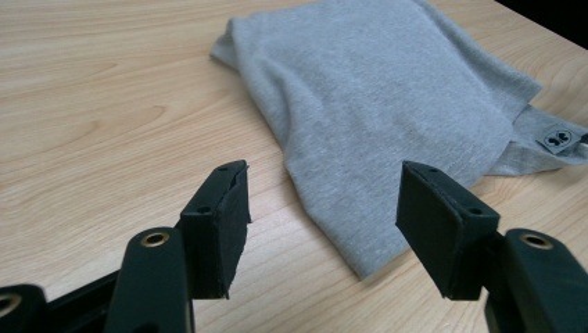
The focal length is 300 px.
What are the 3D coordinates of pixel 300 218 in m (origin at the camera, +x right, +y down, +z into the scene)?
(0.004, 0.030, 0.178)

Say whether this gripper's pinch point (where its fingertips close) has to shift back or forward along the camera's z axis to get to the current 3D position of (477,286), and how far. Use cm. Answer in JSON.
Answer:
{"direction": "back", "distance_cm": 4.2}

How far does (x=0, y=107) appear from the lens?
0.20 meters

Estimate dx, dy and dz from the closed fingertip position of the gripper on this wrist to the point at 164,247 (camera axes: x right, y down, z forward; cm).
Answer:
(-3.7, 1.0, -5.0)

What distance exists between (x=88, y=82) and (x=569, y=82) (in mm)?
471

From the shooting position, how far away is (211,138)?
0.20 m

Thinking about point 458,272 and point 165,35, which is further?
point 165,35

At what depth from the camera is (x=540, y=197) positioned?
216mm

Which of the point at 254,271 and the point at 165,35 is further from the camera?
the point at 165,35

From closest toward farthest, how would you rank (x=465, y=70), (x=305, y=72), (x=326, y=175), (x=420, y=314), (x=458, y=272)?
(x=458, y=272)
(x=420, y=314)
(x=326, y=175)
(x=305, y=72)
(x=465, y=70)

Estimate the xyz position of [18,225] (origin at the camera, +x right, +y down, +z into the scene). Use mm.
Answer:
(-139, 30, 151)

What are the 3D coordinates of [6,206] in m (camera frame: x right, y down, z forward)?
(-0.150, 0.020, 0.156)

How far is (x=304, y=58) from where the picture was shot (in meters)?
0.22

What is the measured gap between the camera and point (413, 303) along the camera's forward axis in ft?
0.51

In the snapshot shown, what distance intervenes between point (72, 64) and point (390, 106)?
241 millimetres

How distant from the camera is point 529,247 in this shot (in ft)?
0.20

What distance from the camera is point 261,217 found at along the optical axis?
0.17 metres

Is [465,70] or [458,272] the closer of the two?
[458,272]

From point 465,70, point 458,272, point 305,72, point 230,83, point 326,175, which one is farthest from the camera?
point 465,70

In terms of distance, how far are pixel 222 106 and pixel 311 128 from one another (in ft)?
0.25

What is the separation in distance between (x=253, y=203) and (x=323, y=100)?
0.08 m

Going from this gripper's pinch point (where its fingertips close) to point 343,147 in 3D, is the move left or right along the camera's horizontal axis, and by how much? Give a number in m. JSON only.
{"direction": "right", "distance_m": 0.022}

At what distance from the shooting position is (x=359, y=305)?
0.497 feet

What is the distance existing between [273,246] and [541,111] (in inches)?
10.11

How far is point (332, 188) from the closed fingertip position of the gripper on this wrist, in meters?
0.07

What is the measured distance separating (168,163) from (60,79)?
11.6 cm

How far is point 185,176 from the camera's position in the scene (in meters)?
0.18
